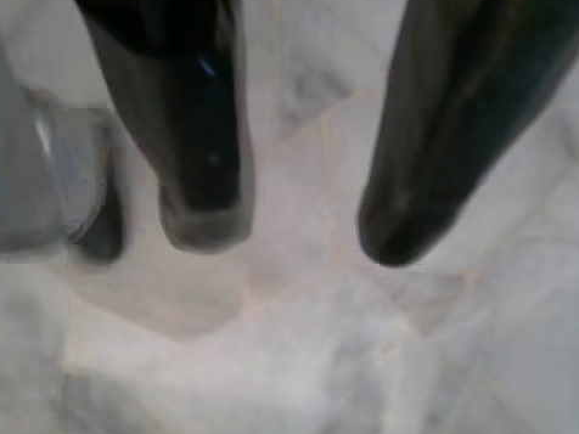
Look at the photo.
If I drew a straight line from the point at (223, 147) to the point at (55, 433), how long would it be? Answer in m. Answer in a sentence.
Measured in 3D, the distance from the point at (223, 147) to the point at (55, 433) is 0.65 m.
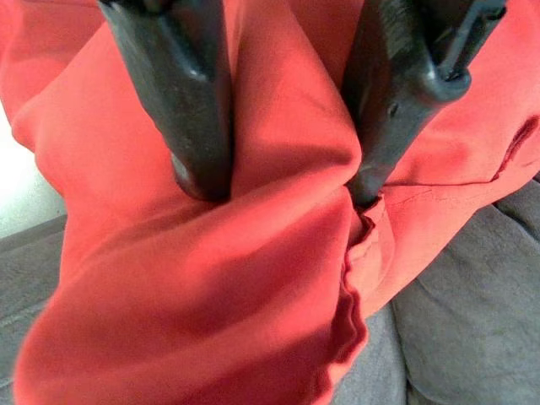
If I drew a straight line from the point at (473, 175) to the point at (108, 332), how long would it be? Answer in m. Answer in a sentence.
Measured in 3D, the distance from the point at (473, 175) to the point at (108, 332) is 0.11 m.
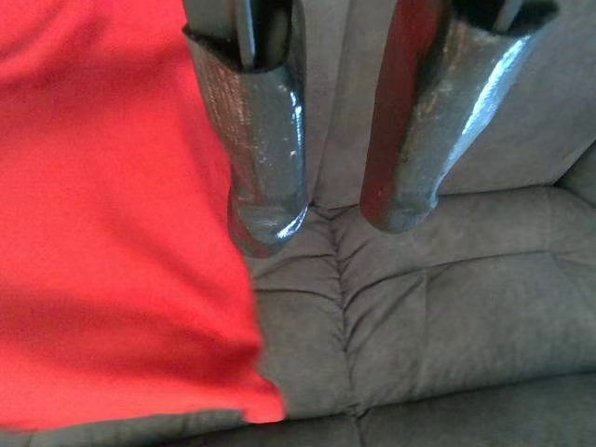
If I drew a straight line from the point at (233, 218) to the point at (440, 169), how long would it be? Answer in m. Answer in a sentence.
Measured in 3D, the distance from the point at (233, 218) to the point at (440, 169) is 0.05 m.
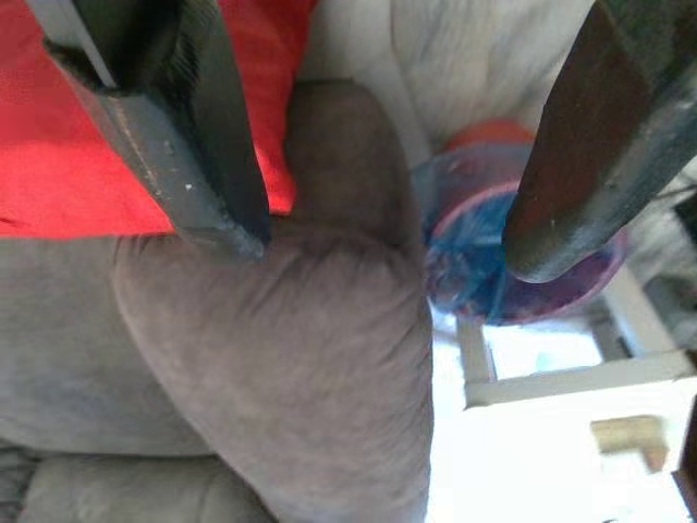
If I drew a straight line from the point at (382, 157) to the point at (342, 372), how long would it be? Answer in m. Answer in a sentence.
Measured in 3D, the distance from the point at (382, 157) to the point at (342, 372) is 0.24 m.
